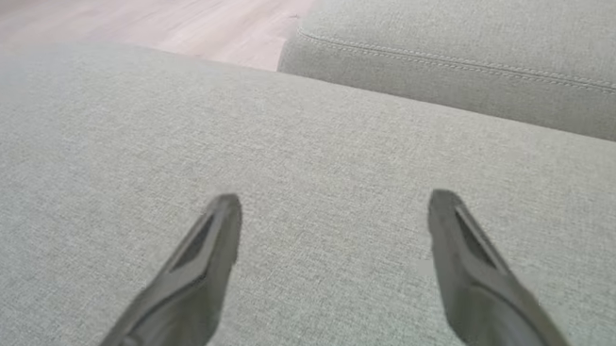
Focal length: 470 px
1. With point (272, 258) as zero, what's the depth of point (271, 84)? Roughly is fine.
17 centimetres
2. Which is more close to camera, point (596, 312) or point (46, 207)?
point (596, 312)
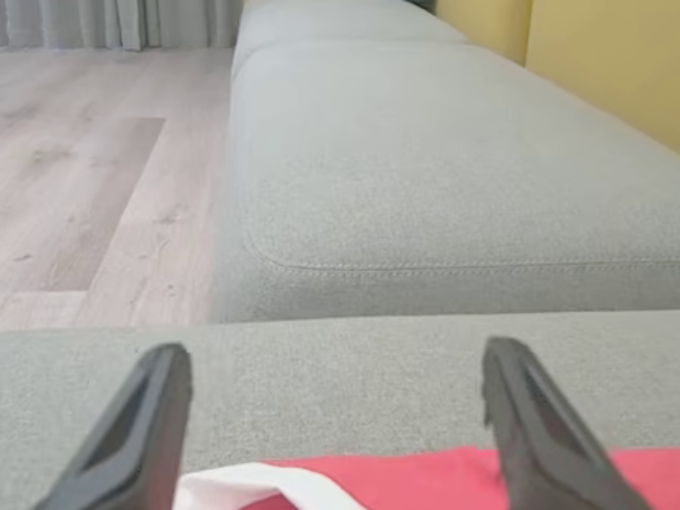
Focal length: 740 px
3. With point (508, 251) as zero, what's the depth of point (505, 176)? Roughly is fine.
10 centimetres
4. Which is more close to camera, point (296, 404) or point (645, 100)?
point (296, 404)
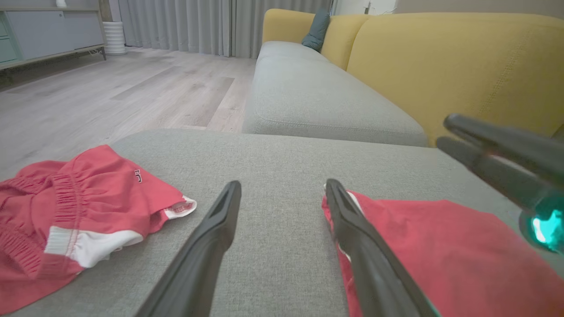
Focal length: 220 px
5. With point (244, 267) as zero, what's the depth of point (103, 30)? Roughly is fine.
205 centimetres
6. Which is more close to camera, point (48, 189) or point (255, 108)?
point (48, 189)
